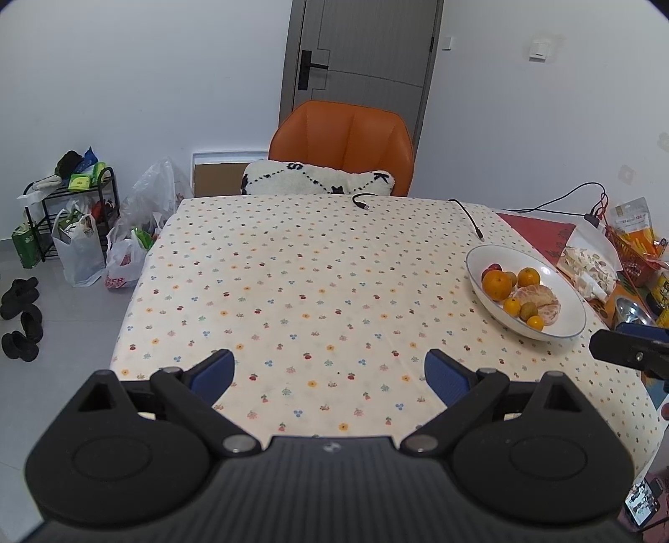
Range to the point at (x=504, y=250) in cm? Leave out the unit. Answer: 45.7
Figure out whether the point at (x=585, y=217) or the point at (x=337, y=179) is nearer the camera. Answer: point at (x=585, y=217)
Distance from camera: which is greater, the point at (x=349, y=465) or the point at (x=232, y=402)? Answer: point at (x=232, y=402)
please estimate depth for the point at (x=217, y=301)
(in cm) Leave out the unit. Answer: 33.7
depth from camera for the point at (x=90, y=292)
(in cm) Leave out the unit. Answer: 129.6
